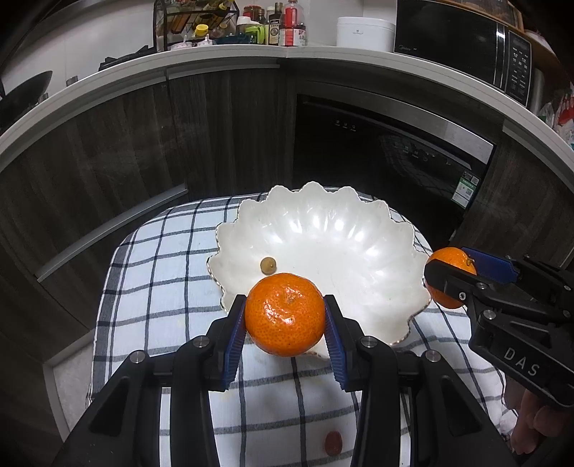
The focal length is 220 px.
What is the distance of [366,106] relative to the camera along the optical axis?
45.6 cm

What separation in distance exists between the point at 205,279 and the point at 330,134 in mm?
546

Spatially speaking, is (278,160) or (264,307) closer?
(264,307)

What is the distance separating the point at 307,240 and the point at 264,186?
524 millimetres

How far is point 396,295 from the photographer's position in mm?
265

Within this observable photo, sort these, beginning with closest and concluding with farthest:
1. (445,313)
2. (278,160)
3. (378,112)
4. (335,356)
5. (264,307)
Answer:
(335,356) < (264,307) < (445,313) < (378,112) < (278,160)

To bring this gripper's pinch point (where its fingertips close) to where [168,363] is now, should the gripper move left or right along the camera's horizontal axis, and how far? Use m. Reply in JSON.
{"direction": "left", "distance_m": 0.043}

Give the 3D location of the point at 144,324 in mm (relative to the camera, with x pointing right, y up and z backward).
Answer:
(-190, -108, -241)

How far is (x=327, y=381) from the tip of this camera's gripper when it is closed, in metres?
0.152

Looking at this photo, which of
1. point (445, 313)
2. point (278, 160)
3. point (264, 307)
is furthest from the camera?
point (278, 160)

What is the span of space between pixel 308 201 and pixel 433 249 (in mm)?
410

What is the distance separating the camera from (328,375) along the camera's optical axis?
0.709 ft

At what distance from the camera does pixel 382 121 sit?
0.454m

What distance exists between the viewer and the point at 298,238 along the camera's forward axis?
14.02 inches

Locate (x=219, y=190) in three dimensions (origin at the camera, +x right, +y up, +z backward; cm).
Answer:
(-21.2, 17.8, -69.2)

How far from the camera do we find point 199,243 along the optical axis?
35.2 centimetres

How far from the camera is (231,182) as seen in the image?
70.4 cm

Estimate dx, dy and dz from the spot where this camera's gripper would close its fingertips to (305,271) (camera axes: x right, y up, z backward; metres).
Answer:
(0.031, -0.004, -0.183)

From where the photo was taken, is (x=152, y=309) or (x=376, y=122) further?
(x=376, y=122)

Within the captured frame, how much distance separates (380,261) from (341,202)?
4.61 inches

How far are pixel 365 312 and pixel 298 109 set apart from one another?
2.134 feet

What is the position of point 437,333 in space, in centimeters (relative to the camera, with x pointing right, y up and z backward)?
(21.5, -12.4, -23.5)

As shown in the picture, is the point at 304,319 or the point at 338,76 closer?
the point at 304,319

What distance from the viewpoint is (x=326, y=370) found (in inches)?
8.66

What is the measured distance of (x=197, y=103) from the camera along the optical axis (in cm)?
46.1

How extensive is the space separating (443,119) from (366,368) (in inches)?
20.36

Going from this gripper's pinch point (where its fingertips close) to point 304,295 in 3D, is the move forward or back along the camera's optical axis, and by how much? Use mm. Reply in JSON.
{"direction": "back", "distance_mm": 29}
